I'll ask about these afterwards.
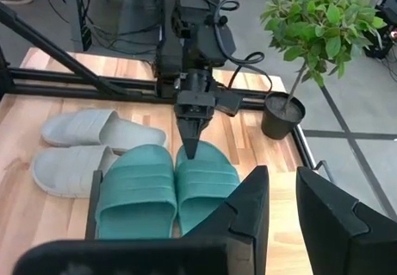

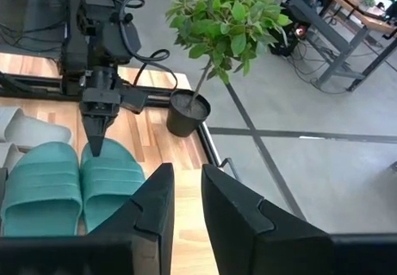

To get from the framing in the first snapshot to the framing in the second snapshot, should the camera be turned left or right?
right
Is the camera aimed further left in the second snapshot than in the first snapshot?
no
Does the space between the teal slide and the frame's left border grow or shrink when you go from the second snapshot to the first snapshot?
grow
